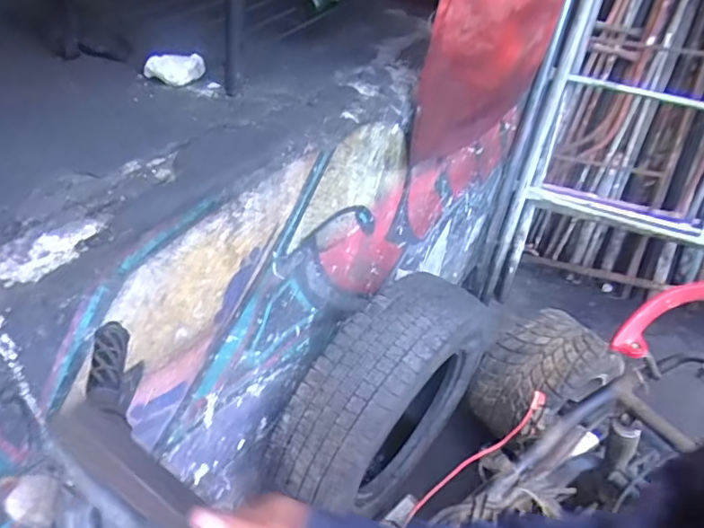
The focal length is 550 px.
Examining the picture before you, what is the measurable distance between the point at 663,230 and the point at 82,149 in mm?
2164

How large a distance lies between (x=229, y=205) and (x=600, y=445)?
1.152 metres

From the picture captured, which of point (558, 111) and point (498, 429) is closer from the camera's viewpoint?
point (498, 429)

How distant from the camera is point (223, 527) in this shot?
39.2cm

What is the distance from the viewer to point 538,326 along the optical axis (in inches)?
62.47

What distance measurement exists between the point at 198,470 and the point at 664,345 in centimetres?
216.5

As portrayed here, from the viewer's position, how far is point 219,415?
3.435ft

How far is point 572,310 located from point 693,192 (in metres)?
0.671

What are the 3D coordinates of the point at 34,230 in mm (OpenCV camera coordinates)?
(-377, -40, 649)

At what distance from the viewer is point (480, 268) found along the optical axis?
7.611 ft

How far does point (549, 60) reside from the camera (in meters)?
2.000

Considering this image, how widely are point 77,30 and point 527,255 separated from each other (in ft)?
6.397

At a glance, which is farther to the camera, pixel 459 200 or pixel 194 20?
pixel 459 200

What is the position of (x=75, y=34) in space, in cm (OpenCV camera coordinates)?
(-51.3, -42.6, 101.5)

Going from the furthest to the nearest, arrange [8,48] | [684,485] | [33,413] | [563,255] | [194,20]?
[563,255], [8,48], [194,20], [33,413], [684,485]

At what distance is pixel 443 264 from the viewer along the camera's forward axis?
6.837ft

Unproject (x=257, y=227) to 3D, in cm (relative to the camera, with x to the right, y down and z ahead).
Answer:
(-15.0, -5.8, 86.4)

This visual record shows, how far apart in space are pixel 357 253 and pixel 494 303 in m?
1.277

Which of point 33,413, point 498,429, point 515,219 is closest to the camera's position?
point 33,413

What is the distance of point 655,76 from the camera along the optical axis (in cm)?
240.1

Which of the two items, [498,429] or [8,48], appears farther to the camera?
[498,429]

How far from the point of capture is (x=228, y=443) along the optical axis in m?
1.131

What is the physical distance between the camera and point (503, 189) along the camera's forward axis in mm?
2226
